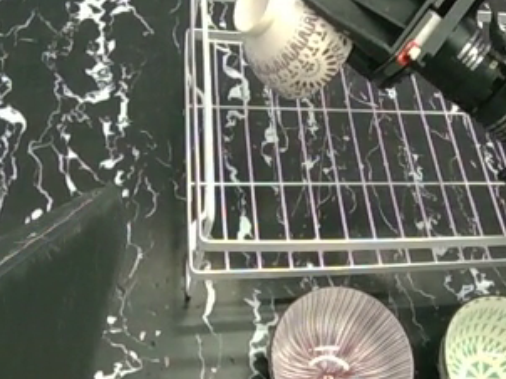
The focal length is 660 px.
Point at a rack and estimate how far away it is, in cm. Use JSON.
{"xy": [356, 178], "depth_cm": 65.9}
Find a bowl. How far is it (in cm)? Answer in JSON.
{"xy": [340, 354], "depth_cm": 53.3}
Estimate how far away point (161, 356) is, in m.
0.511
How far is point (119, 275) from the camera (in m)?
0.540
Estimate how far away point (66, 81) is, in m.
0.639
